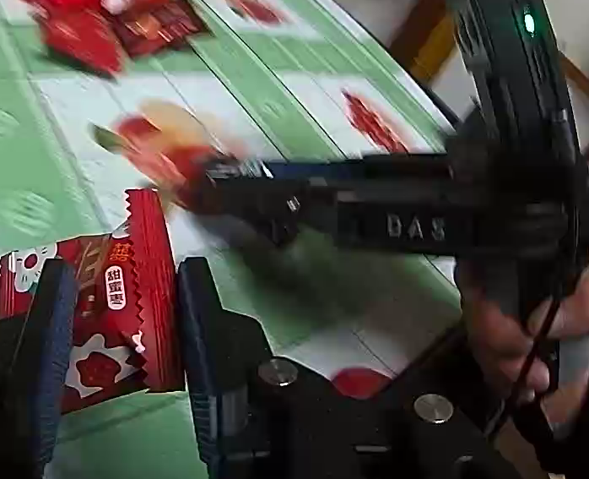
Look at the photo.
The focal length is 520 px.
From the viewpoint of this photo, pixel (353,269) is 11.8 inches away.
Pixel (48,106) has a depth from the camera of 9.7 inches.
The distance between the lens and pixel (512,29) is 6.5 inches.
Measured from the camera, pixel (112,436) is 6.5 inches away.
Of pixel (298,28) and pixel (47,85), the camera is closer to pixel (47,85).
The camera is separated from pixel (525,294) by 8.2 inches.
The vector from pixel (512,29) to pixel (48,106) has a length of 9.0 inches.
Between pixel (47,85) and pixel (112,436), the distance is 7.8 inches.
